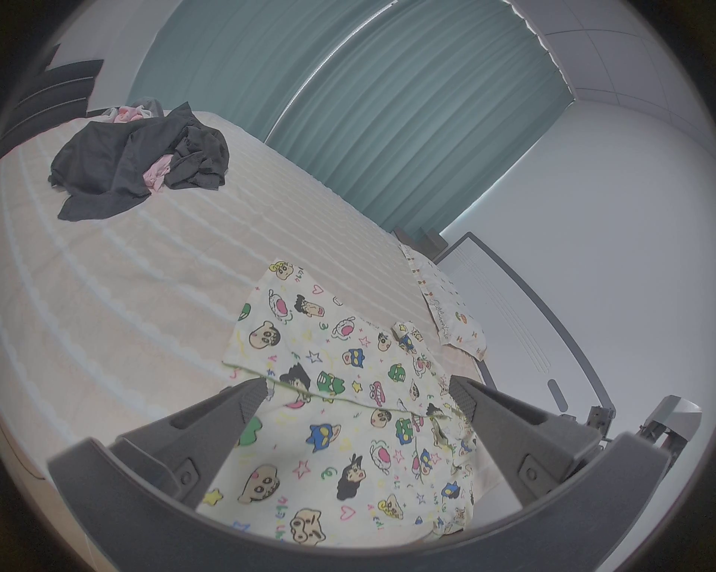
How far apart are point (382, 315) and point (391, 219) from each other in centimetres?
131.5

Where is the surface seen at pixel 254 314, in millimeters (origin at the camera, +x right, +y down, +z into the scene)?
(-157, 44, 275)

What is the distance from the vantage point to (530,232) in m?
0.955

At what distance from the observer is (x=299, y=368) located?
257 millimetres

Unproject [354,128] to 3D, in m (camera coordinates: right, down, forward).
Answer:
(-0.013, -1.133, 1.150)

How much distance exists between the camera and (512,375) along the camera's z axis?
704 millimetres

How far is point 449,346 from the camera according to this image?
72.6 cm

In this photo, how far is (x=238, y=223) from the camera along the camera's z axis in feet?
1.242

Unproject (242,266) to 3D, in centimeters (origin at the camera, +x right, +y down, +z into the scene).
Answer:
(-20.6, -3.5, 31.7)

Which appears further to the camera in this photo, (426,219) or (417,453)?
(426,219)

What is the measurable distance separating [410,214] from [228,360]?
1714 mm

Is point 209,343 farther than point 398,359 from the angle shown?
No

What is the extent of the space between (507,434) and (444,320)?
76.8cm

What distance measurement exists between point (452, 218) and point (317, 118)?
1408 mm

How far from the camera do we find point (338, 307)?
1.340ft

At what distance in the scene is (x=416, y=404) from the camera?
369mm

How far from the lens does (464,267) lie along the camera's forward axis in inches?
49.97

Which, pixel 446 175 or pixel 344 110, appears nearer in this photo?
pixel 344 110

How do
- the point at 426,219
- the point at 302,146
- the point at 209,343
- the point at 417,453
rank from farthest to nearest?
the point at 426,219 → the point at 302,146 → the point at 417,453 → the point at 209,343

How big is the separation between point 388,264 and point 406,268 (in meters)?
0.185

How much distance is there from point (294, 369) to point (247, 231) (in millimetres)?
317

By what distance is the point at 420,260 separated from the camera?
1.107 meters

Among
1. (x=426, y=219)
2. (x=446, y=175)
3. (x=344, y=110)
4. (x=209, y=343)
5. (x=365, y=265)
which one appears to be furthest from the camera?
(x=426, y=219)
